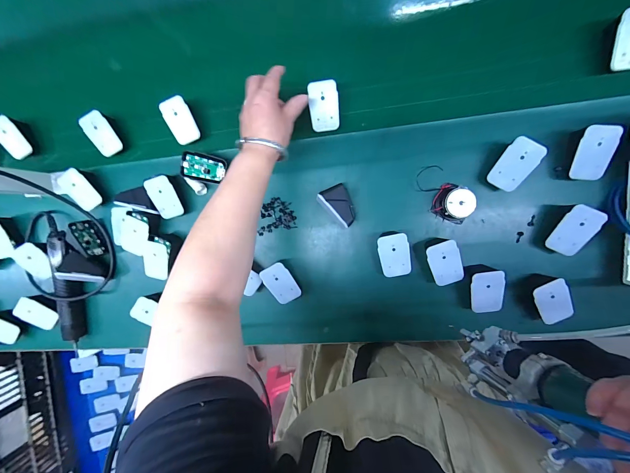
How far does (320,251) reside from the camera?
484 millimetres

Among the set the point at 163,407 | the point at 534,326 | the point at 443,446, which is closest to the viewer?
the point at 163,407

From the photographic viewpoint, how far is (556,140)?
0.415m

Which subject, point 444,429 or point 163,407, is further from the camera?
point 444,429

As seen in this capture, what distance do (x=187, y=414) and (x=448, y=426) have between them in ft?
0.678

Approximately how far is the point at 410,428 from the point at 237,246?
0.225 metres

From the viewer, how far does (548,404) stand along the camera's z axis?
217 millimetres

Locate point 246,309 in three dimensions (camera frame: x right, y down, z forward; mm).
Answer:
(-115, 122, 471)

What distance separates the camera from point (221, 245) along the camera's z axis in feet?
0.947

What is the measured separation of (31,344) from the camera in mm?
577

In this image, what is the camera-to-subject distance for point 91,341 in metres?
0.555

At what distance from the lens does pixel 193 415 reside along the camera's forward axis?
18.0 cm

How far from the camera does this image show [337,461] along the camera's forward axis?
0.183 metres

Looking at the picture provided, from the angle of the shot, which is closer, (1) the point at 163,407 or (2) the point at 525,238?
(1) the point at 163,407

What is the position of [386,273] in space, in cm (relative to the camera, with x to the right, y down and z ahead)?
(11.3, 5.9, 44.5)

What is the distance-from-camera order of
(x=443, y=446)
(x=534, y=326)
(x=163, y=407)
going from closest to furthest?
(x=163, y=407) < (x=443, y=446) < (x=534, y=326)

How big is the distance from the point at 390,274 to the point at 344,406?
24.1cm

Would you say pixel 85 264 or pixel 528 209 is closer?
pixel 528 209

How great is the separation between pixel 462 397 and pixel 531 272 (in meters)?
0.267

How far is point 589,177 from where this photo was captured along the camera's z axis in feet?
1.304

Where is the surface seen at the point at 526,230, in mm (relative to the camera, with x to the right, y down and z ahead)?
(323, -10, 431)

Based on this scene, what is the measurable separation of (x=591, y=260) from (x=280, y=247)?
0.475 meters

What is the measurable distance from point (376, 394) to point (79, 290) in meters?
0.575
